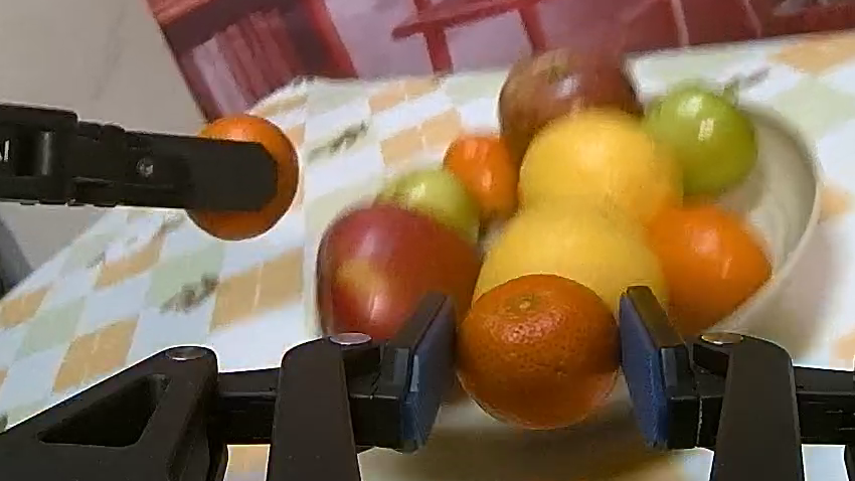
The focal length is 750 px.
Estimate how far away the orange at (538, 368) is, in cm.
14.2
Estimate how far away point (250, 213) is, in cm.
19.4
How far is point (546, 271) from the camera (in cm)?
20.1
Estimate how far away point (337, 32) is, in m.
0.916
